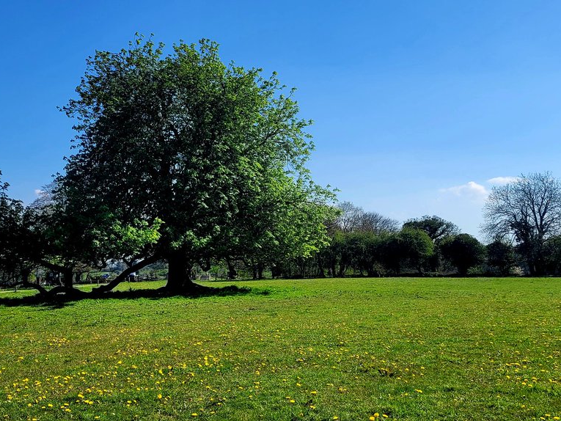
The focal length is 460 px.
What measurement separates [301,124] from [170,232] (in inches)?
491

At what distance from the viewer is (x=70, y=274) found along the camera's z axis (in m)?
30.3

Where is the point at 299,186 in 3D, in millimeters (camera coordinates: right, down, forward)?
(1261, -1680, 32929)

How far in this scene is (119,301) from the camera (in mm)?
26303

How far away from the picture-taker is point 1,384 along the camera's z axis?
28.6 feet

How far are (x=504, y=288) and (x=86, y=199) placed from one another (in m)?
30.0

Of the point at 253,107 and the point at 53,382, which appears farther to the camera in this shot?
the point at 253,107

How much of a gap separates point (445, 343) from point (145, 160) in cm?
2092

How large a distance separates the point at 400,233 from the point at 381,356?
66674 millimetres

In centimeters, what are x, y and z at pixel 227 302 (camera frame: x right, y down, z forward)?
(-298, 513, 2578)

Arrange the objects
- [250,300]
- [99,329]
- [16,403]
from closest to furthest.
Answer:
[16,403], [99,329], [250,300]

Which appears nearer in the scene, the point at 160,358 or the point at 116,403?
the point at 116,403

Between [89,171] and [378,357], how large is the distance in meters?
24.0

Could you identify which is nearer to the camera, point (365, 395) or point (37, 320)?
point (365, 395)

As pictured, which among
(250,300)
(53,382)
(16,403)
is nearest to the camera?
(16,403)

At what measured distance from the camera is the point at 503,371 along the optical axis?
33.2 ft

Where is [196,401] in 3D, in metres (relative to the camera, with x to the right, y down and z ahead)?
(-1.46, 3.31, 7.95)

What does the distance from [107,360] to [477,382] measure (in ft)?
26.6

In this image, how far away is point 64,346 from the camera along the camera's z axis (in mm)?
12795

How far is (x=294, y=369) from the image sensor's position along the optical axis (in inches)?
404

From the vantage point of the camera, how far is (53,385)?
876 centimetres

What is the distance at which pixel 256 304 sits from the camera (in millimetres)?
25083

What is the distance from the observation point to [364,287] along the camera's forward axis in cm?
3814
